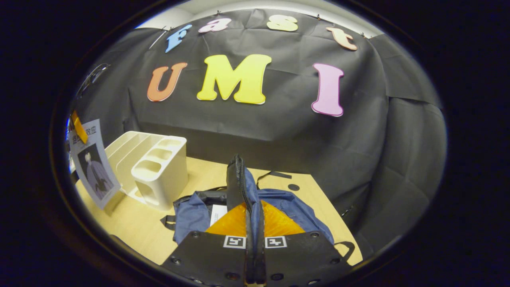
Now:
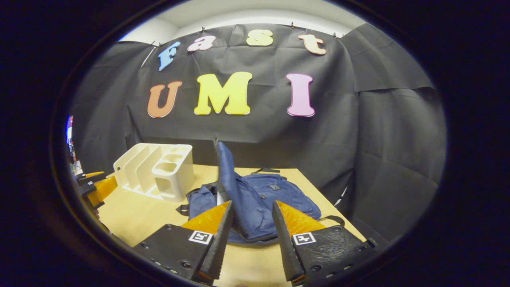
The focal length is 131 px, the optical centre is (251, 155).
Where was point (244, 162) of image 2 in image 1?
[251, 162]
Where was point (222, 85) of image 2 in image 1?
[234, 67]
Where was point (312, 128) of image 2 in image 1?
[336, 131]
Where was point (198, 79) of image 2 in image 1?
[206, 59]
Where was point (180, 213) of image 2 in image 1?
[165, 226]
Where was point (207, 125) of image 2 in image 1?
[211, 113]
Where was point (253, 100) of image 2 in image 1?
[270, 88]
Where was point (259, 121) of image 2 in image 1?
[275, 115]
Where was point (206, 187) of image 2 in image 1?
[200, 196]
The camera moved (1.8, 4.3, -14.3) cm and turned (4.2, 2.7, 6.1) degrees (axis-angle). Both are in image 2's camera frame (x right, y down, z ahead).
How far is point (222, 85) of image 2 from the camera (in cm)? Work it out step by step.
Same point in image 1: (234, 67)
Lens distortion: too large to triangulate
Estimated depth ≈ 70.2 cm
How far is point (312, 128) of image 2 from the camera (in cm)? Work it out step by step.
Same point in image 1: (336, 131)
Lens distortion: too large to triangulate
Estimated depth ≈ 71.5 cm
